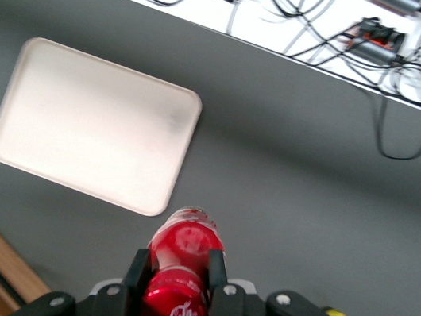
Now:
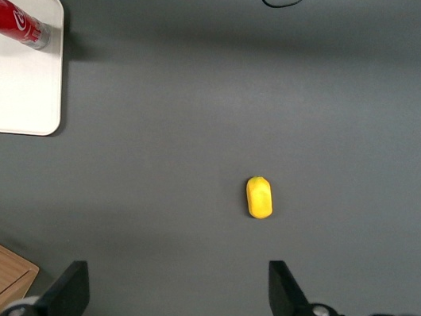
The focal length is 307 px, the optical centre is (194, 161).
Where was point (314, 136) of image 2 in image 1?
[399, 285]
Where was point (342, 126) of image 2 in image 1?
out of view
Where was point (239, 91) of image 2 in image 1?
[339, 224]
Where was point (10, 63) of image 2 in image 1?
[135, 141]
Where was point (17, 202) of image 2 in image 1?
[98, 271]
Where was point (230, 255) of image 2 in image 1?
out of view
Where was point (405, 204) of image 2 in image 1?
out of view
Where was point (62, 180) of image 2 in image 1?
hidden
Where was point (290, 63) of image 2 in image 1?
[391, 211]
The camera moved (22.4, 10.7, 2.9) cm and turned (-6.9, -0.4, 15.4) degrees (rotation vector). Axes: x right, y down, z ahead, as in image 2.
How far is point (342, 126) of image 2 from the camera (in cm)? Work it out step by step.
In image 1: out of view, so can't triangulate
Depth ~ 59.5 cm
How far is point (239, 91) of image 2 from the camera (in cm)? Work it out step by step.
In image 1: (339, 224)
Lens distortion: small
With the camera's turn undone = (339, 224) rotated by (6.9, 0.4, -15.4) degrees = (347, 146)
Parallax in x = 347 - 239 = 108 px
Pixels from centre = 347 - 194 = 153 px
Depth = (focal length * move right - pixels from centre * move ahead) / parallax = (307 * 22.4 - 153 * 2.9) / 108 = (6876.8 - 443.7) / 108 = 6433.1 / 108 = 59.6 cm
